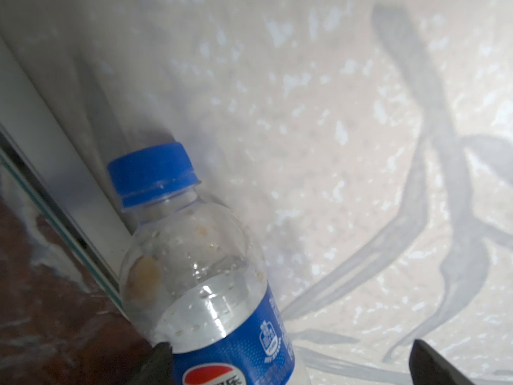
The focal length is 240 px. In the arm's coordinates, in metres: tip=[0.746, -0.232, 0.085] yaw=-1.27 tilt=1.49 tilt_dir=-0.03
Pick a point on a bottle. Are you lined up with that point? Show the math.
Bottle: at (195, 292)
Going straight down, the gripper lands at: (225, 361)
Gap right in the picture ≈ -0.023 m
Gap up in the picture ≈ 0.018 m
Picture right, in the arm's axes = (cos(yaw), sin(yaw)) = (cos(-1.27), sin(-1.27)) = (0.296, -0.955)
Picture up, in the arm's axes = (-sin(yaw), cos(yaw)) = (0.955, 0.296)
Move = gap right * picture right + gap up * picture up = -0.023 * (0.296, -0.955) + 0.018 * (0.955, 0.296) = (0.010, 0.027) m
Goal = tip + move = (0.746, -0.232) + (0.010, 0.027) = (0.756, -0.205) m
Length of the move = sqrt(0.010^2 + 0.027^2) = 0.029 m
Lined up (within 0.02 m)? 0.029 >= 0.02, so no
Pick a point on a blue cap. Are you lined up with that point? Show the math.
Blue cap: at (152, 172)
Going straight down, the gripper lands at: (225, 361)
Gap right in the picture ≈ -0.058 m
Gap up in the picture ≈ 0.046 m
Picture right, in the arm's axes = (cos(yaw), sin(yaw)) = (cos(-1.27), sin(-1.27)) = (0.296, -0.955)
Picture up, in the arm's axes = (-sin(yaw), cos(yaw)) = (0.955, 0.296)
Move = gap right * picture right + gap up * picture up = -0.058 * (0.296, -0.955) + 0.046 * (0.955, 0.296) = (0.027, 0.069) m
Goal = tip + move = (0.746, -0.232) + (0.027, 0.069) = (0.773, -0.163) m
Length of the move = sqrt(0.027^2 + 0.069^2) = 0.074 m
Lined up (within 0.02 m)? 0.074 >= 0.02, so no
